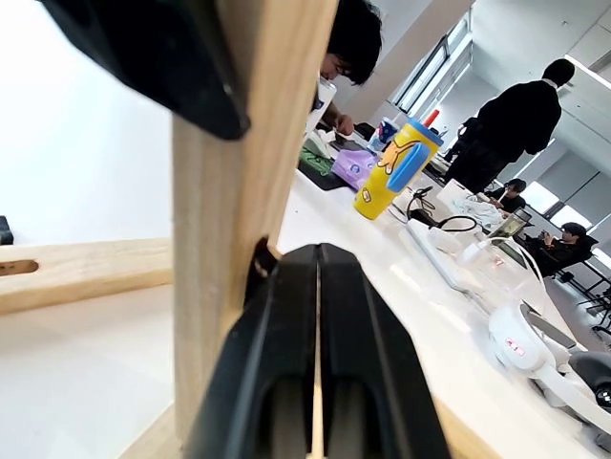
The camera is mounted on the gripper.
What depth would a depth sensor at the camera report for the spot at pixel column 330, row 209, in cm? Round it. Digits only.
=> 55
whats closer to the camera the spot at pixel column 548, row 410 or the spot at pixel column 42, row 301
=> spot at pixel column 42, row 301
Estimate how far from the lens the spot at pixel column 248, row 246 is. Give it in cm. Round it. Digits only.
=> 9
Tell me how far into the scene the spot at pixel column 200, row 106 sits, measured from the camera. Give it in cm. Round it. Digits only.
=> 6
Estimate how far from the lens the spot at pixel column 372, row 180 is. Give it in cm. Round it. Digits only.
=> 61
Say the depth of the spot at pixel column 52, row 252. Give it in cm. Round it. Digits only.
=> 18
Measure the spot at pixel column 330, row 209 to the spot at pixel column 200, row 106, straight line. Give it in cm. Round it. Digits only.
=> 49
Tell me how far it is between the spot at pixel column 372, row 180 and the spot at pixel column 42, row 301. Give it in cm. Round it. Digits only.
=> 55
